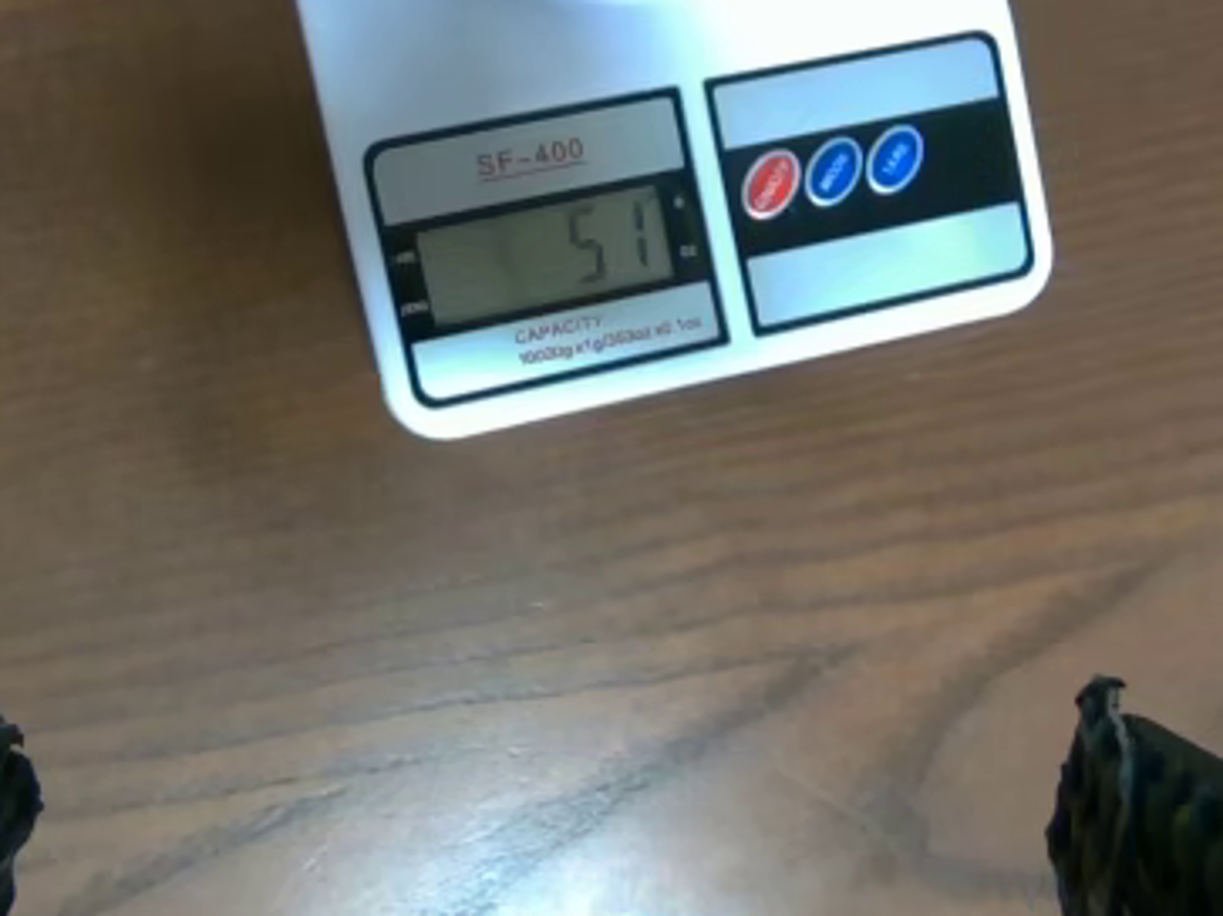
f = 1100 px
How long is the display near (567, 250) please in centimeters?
roughly 5 cm
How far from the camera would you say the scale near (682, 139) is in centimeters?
roughly 23 cm
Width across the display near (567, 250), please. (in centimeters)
roughly 2 cm
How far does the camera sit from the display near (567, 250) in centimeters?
roughly 23 cm
